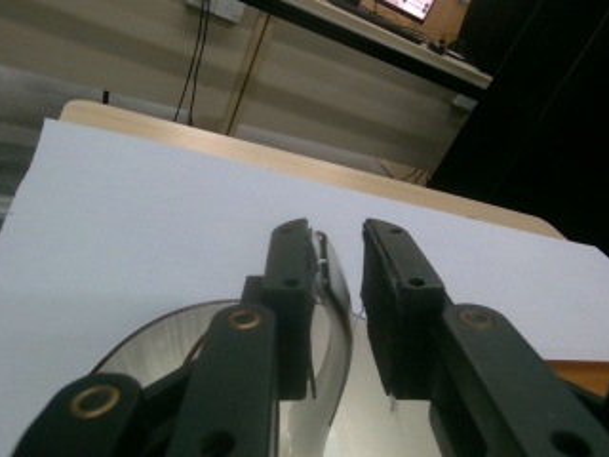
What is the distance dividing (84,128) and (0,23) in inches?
41.85

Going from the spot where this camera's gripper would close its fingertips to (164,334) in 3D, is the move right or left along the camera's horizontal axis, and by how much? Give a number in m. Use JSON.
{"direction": "left", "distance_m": 0.071}

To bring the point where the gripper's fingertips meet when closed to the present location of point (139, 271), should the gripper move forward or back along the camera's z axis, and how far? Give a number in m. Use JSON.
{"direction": "forward", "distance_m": 0.132}

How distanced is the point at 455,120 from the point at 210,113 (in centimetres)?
105.4

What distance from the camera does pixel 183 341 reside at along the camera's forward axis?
0.192 m

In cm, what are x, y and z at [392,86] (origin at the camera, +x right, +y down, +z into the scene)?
(33.9, -54.5, 158.7)

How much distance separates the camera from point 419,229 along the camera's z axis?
454mm

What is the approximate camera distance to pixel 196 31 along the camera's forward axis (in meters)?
1.228

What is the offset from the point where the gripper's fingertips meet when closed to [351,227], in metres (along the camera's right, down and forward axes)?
(0.036, -0.007, 0.282)

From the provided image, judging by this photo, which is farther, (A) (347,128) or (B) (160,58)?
(A) (347,128)

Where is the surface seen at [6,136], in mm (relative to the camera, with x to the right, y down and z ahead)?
(-936, -290, 1262)

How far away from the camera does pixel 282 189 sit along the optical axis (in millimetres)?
395

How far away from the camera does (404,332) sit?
7.3cm

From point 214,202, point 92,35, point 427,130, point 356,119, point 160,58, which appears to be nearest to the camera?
point 214,202

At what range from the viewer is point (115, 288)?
8.98 inches

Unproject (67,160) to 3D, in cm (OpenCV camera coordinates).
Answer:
(-17.3, -4.9, 29.5)

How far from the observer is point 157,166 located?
33.6 centimetres

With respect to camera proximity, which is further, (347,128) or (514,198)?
(347,128)

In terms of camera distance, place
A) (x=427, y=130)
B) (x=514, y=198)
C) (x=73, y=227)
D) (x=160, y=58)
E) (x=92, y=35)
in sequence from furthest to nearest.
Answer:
(x=427, y=130), (x=514, y=198), (x=160, y=58), (x=92, y=35), (x=73, y=227)

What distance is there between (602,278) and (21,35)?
55.99 inches

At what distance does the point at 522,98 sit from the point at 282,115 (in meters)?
0.801

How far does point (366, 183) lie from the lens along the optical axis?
542mm

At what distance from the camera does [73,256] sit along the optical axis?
23.3cm

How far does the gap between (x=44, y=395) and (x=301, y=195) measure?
0.274 meters

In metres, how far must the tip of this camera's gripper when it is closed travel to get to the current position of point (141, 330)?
0.107

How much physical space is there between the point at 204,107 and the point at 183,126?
3.297 feet

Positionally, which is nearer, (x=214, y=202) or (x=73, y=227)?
(x=73, y=227)
